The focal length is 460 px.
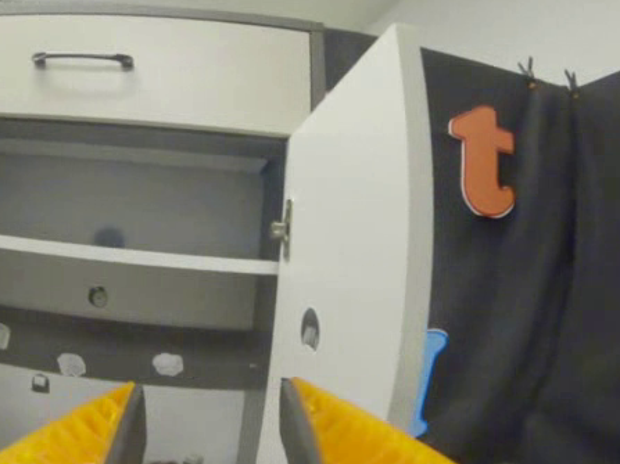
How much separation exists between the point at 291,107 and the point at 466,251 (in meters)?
0.599

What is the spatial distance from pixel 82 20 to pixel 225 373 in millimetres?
620

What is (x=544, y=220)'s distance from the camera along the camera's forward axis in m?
0.959

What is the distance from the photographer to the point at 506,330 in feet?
2.966

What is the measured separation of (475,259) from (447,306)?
12.9cm

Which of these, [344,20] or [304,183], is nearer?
[304,183]

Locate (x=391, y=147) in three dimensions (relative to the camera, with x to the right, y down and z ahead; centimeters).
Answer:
(4.8, -5.3, 24.9)

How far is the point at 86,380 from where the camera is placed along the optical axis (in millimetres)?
620

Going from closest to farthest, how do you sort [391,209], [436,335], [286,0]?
[391,209]
[436,335]
[286,0]

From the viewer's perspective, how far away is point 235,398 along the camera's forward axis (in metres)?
0.687

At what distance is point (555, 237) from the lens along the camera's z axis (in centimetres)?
95.5

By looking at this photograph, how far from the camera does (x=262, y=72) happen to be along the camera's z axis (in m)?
0.450

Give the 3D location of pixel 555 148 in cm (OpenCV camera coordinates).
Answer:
(65.3, -22.2, 102.4)

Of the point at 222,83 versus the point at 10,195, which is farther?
the point at 10,195

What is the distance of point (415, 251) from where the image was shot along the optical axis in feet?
0.741

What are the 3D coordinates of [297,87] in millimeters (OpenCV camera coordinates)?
(-9, -176, 460)

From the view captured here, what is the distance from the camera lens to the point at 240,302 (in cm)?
69.8

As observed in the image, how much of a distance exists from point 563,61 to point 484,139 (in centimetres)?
75.4

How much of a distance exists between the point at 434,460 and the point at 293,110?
0.415 m

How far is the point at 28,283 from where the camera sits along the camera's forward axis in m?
0.598

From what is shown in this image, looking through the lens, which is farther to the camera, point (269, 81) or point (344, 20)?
point (344, 20)

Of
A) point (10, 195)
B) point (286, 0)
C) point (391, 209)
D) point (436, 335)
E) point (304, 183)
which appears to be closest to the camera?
point (391, 209)

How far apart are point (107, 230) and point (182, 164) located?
0.548ft
